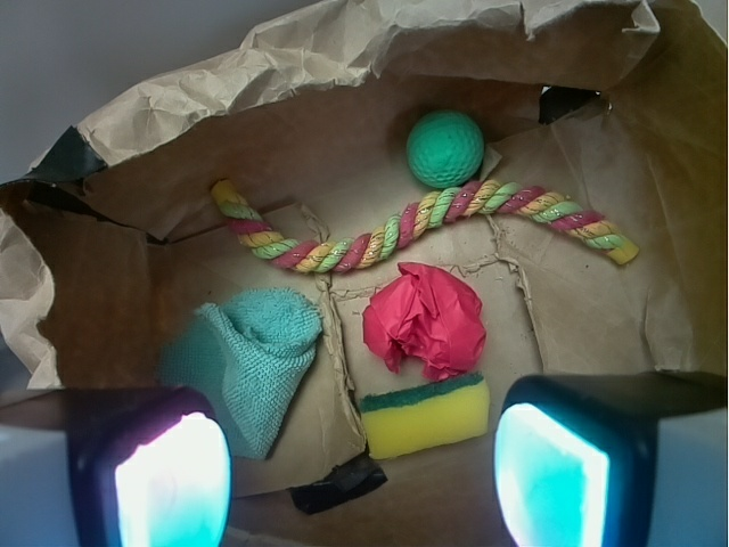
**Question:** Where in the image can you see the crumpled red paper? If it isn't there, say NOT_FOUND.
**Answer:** (424,318)

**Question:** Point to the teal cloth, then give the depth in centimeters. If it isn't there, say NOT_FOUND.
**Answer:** (256,353), 18.9 centimetres

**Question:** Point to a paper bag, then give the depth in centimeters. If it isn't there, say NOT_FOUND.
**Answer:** (343,57), 12.9 centimetres

